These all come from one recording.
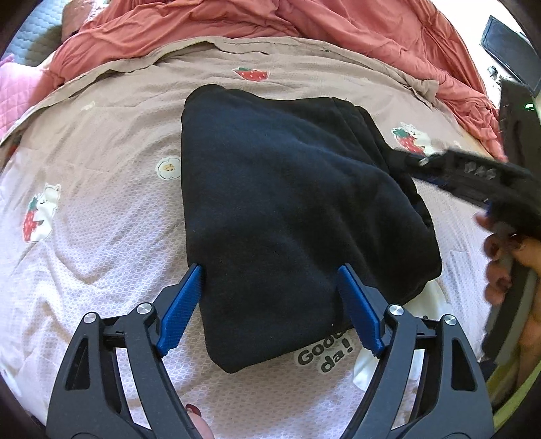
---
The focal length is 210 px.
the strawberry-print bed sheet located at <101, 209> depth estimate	16.0 centimeters
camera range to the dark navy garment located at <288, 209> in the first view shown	12.7 centimeters
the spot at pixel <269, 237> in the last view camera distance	11.9 centimeters
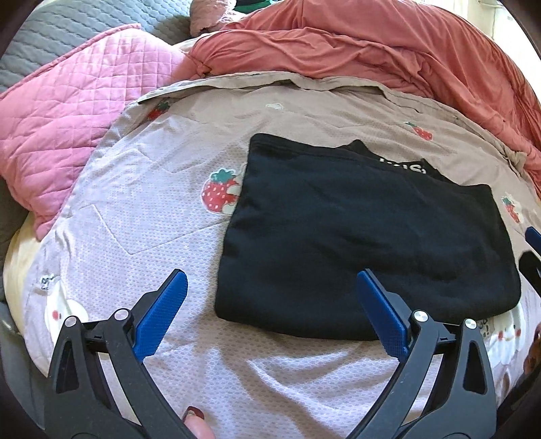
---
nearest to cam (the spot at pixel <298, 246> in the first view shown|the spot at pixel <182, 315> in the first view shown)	the spot at pixel <182, 315> in the first view shown
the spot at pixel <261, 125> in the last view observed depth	32.2 centimeters
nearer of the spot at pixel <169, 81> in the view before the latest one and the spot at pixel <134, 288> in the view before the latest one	the spot at pixel <134, 288> in the view before the latest one
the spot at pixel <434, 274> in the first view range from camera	13.0 centimeters
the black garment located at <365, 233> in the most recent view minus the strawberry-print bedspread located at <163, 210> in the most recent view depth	-5.9 centimeters
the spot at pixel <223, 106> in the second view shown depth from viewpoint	37.1 centimeters
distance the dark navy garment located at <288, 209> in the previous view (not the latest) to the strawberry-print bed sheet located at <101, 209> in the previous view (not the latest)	18.4 centimeters
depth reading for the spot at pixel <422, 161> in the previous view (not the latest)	12.8 centimeters
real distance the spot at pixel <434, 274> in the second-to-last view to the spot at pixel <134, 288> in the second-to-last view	24.5 centimeters
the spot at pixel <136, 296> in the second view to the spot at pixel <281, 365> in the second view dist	14.9 centimeters
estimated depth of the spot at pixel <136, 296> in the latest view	16.4 centimeters
